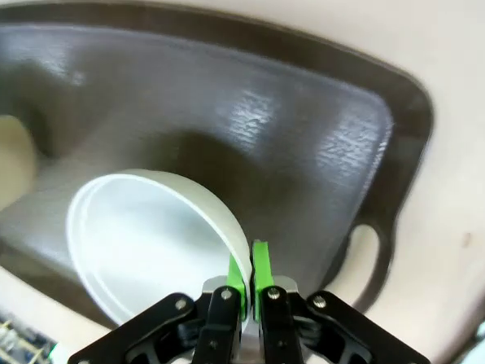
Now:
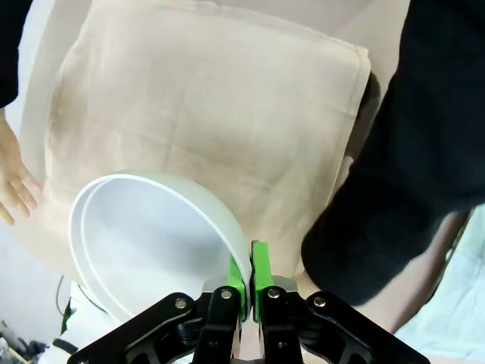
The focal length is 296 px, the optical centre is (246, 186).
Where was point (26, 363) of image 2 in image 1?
[37, 352]
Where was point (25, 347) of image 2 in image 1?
[34, 336]
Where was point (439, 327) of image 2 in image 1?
out of view
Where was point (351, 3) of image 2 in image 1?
out of view
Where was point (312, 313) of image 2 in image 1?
on the gripper
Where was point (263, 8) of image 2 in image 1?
out of view
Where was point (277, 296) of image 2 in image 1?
on the gripper
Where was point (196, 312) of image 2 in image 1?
on the gripper
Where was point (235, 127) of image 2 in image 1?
hidden
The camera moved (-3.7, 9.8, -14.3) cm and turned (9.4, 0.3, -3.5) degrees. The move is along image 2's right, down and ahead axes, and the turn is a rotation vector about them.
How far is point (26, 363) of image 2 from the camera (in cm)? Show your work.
Same point in image 1: (37, 352)
Lens distortion: too large to triangulate
Depth by eye ≈ 181.0 cm
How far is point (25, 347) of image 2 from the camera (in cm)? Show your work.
Same point in image 1: (34, 336)
Lens distortion: too large to triangulate
Depth by eye ≈ 184.9 cm
